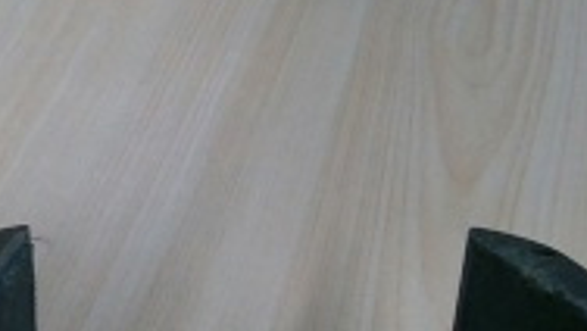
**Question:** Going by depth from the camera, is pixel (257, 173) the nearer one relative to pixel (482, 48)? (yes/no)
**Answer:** Yes

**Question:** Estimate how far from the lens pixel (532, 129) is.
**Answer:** Roughly 0.203 m

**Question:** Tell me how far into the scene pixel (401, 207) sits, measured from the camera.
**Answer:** Roughly 0.181 m

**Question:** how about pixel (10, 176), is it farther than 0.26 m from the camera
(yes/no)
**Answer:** No

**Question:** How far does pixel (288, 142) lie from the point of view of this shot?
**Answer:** Roughly 0.191 m

